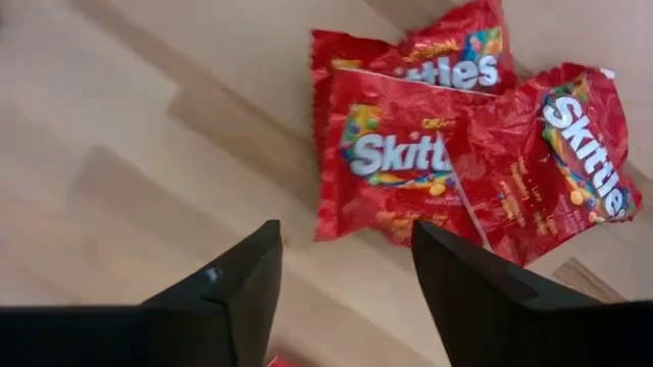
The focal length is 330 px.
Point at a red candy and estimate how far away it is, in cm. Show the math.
Position in the image: (538, 146)
Endpoints: (467, 197), (626, 128)
Apparent size = √((626 − 467)² + (197 − 128)²) = 173 px
Actual size ≈ 6.8 cm
Distance from the camera = focal length × actual size / apparent size = 330 × 6.8 / 173 = 13.0 cm
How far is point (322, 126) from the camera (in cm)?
12.9
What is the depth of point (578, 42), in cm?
12.6
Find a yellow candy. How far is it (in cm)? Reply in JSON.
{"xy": [576, 197], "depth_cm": 12.9}
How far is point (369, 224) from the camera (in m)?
0.14
